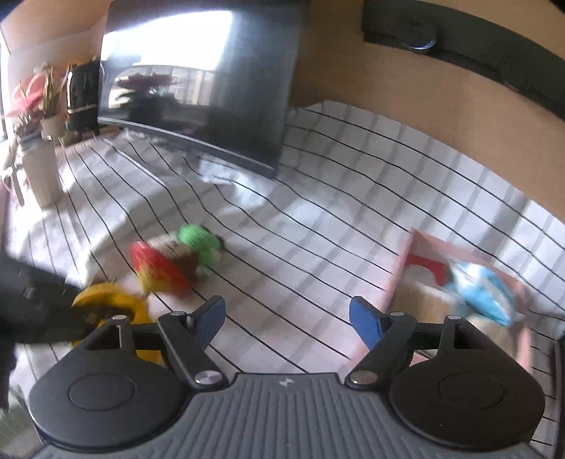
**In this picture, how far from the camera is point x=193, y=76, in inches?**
14.7 in

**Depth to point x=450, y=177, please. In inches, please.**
12.3 in

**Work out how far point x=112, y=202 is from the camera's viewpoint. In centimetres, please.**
33.6 cm

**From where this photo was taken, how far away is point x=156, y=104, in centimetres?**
43.9 cm

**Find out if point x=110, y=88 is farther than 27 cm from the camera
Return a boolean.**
True

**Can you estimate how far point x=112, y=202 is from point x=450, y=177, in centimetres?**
50.0 cm

